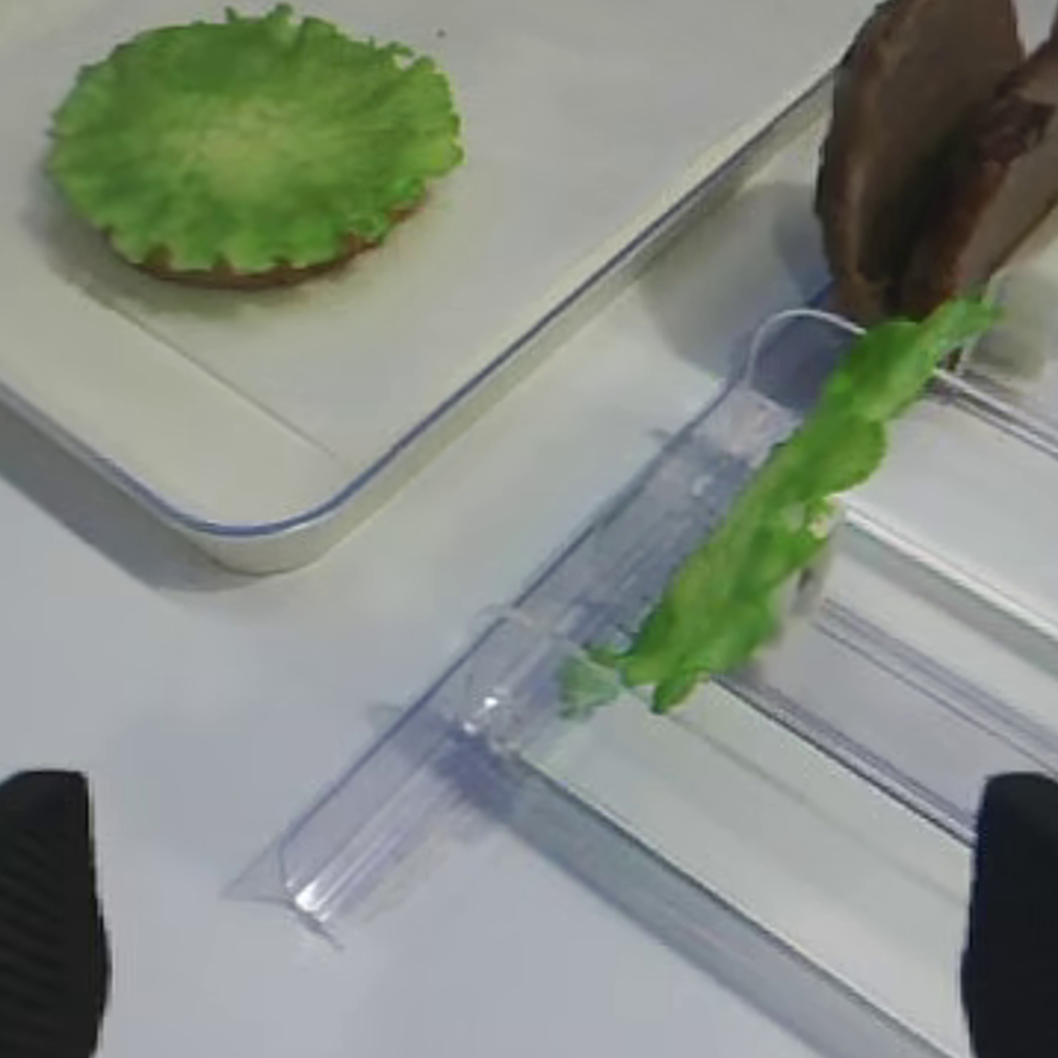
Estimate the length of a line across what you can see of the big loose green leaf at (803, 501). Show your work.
Actual size: about 9.5 cm
Edge pixels: (635, 692), (986, 296)
Apparent size = sqrt((986 - 635)^2 + (692 - 296)^2) = 529 px
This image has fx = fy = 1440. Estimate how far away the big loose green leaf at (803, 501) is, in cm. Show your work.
Distance from the camera = focal length * actual size / apparent size = 1440 * 9.5 / 529 = 25.9 cm
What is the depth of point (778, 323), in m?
0.41
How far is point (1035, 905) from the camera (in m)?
0.11
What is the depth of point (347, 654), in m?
0.34
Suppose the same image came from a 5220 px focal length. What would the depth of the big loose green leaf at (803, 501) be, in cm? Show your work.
Distance from the camera = focal length * actual size / apparent size = 5220 * 9.5 / 529 = 93.7 cm
